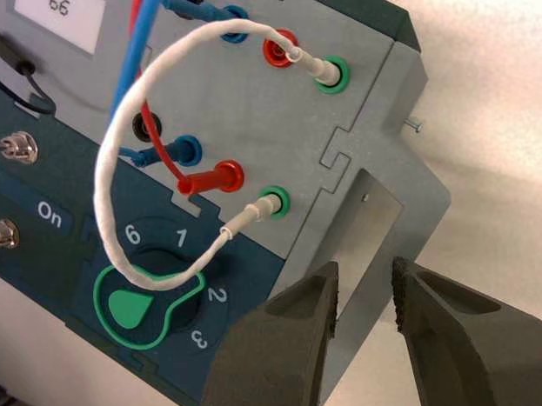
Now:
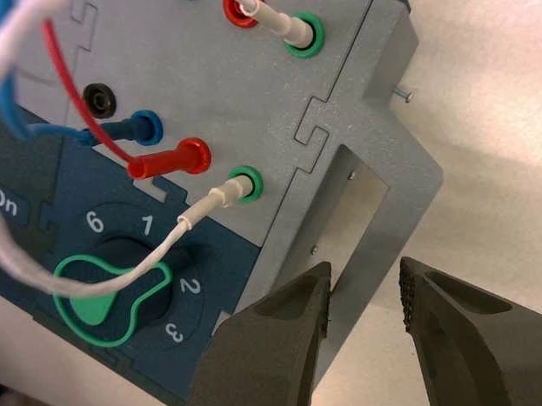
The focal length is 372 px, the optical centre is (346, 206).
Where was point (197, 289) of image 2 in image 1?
[223, 298]
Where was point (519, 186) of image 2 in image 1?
[520, 210]
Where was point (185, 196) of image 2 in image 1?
[218, 212]
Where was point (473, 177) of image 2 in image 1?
[477, 201]
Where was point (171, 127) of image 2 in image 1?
[210, 150]
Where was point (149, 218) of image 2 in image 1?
[183, 232]
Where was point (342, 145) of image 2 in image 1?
[362, 169]
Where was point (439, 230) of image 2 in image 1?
[446, 250]
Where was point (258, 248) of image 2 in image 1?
[283, 260]
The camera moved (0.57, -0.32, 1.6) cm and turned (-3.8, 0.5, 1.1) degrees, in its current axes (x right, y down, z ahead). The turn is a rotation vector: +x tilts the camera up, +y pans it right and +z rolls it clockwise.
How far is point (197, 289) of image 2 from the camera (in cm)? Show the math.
In image 1: (223, 298)
Lens distortion: small
With the camera's turn undone = (223, 298) rotated by (3.8, -0.5, -1.1) degrees = (223, 275)
Disparity in x = 223 - 197 = 26 px
Pixels from centre = 223 - 346 = -123 px
Depth = (focal length * move right - pixels from centre * move ahead) / disparity = (372 * 0.57 - (-123) * 1.6) / 26 = (212.04 - (-196.8)) / 26 = 408.84 / 26 = 15.7 cm
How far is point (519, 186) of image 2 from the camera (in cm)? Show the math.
In image 1: (520, 210)
Lens distortion: small
With the camera's turn undone = (520, 210) rotated by (3.8, -0.5, -1.1) degrees = (516, 182)
Disparity in y = 182 - 186 = -4 px, too small to triangulate
Estimated depth: about 19.0 cm
